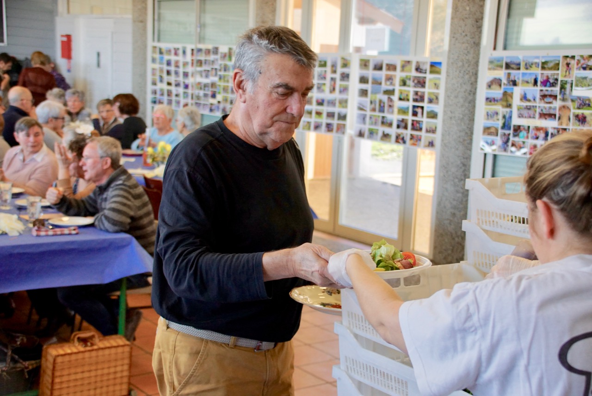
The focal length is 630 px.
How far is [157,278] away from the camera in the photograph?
1.63 m

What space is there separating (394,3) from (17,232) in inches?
144

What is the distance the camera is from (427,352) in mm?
1089

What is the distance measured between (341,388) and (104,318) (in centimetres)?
219

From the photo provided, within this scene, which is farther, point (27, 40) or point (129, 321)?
point (27, 40)

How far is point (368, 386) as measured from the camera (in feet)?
5.63

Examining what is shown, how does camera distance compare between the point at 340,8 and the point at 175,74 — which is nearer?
the point at 340,8

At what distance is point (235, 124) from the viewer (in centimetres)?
168

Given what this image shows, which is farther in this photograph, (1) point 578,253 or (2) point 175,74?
(2) point 175,74

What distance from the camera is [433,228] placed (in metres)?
4.98

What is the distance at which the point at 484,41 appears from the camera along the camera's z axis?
445 cm

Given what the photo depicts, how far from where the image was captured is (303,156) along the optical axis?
6.46 metres

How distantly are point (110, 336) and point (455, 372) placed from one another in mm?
2682

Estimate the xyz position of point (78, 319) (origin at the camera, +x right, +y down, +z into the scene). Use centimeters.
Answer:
(-154, 86, 446)

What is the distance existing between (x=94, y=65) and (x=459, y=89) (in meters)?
8.31

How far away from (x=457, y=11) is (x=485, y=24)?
272 mm

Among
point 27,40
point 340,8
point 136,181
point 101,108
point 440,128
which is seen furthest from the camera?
point 27,40

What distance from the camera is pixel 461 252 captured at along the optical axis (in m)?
4.80

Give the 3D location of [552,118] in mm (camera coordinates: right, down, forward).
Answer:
(1682, -521, 4109)

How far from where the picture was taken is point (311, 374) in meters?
3.70

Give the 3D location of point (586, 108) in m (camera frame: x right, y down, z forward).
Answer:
(1.82, -0.56, 3.94)

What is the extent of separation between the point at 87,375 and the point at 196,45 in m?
5.39

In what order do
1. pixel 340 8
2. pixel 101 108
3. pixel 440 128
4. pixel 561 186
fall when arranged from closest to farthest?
pixel 561 186 → pixel 440 128 → pixel 340 8 → pixel 101 108
